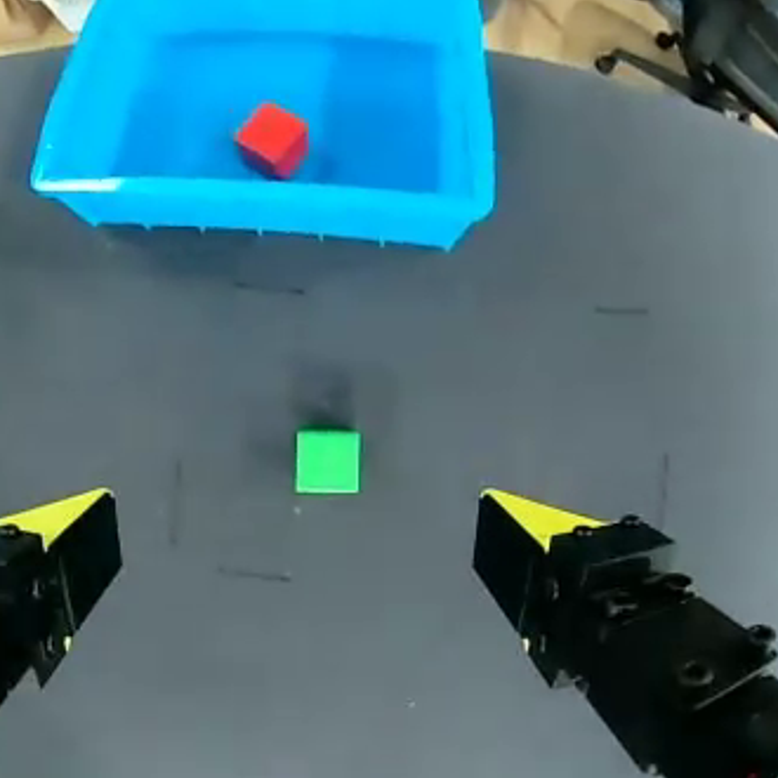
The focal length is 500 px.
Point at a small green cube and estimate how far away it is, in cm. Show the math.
Position in the image: (328, 456)
Edges: (298, 462), (359, 462)
Apparent size = 359 - 298 = 61 px
True size ≈ 2.9 cm
Distance from the camera = focal length × true size / apparent size = 500 × 2.9 / 61 = 23.8 cm
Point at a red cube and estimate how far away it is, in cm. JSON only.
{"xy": [277, 137], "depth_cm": 25.3}
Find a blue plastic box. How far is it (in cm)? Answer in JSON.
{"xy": [364, 43], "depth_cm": 29.5}
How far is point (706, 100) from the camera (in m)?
0.887
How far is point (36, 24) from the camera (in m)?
1.089
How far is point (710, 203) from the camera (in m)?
0.272
